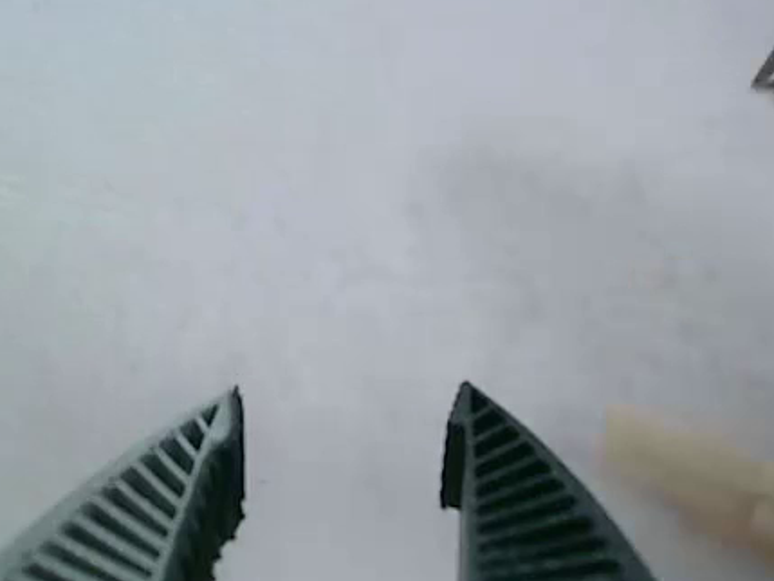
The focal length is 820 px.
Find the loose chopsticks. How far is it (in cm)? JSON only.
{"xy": [724, 475], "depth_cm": 18.8}
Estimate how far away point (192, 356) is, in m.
0.22
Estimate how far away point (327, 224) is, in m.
0.23
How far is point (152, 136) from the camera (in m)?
0.25
